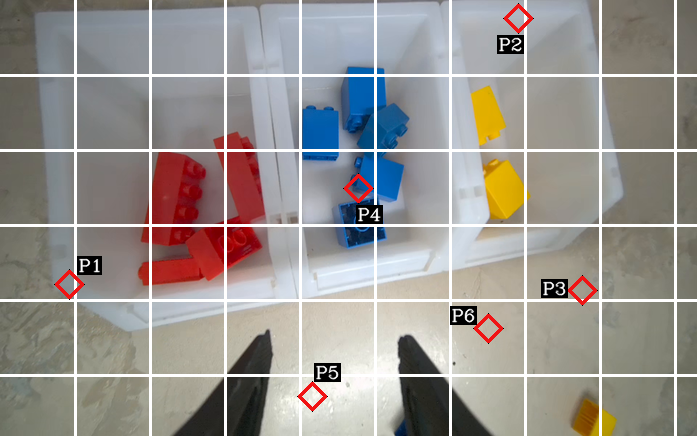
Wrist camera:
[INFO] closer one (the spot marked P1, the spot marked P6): the spot marked P1
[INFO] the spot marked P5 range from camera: 0.213 metres
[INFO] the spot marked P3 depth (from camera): 0.252 metres
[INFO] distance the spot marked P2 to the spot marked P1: 0.326 metres
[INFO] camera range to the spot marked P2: 0.179 metres
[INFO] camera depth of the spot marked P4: 0.214 metres
